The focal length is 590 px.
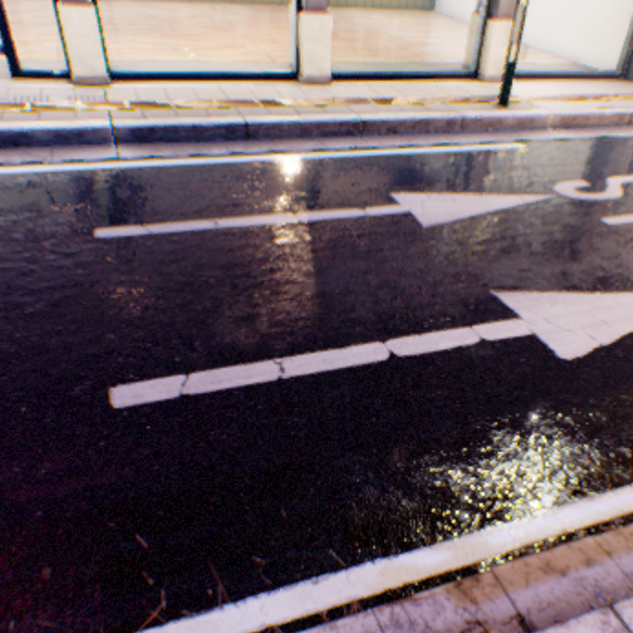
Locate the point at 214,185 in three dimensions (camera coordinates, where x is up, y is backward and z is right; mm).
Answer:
(1205, -5955, -937)

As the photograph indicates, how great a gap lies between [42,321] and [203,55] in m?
7.34

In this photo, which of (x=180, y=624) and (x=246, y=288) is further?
(x=246, y=288)

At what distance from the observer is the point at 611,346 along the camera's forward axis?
12.4 ft

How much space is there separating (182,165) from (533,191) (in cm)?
364

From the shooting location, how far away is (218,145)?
692 cm

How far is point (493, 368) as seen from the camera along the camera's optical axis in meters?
3.55

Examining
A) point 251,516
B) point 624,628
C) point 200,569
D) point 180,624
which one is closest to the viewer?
point 624,628

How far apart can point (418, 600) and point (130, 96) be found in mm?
7128

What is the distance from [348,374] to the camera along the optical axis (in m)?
3.48

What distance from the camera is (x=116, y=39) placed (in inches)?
421

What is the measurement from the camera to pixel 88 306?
13.3ft

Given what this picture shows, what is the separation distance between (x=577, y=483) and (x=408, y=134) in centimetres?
575

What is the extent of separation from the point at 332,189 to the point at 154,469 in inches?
152

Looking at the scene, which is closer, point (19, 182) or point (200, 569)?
point (200, 569)

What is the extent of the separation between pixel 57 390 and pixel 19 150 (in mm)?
4048

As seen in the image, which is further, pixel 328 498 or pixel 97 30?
pixel 97 30

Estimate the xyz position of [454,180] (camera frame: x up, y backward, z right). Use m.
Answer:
(1.42, -6.38, 1.50)

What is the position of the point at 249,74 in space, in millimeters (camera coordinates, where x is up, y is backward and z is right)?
(3248, -8698, -857)

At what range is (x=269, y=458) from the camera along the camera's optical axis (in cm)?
288

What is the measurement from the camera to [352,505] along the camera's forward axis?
2624 mm

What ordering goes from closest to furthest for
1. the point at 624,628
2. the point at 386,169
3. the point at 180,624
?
the point at 624,628 → the point at 180,624 → the point at 386,169

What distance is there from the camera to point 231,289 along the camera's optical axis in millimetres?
4283
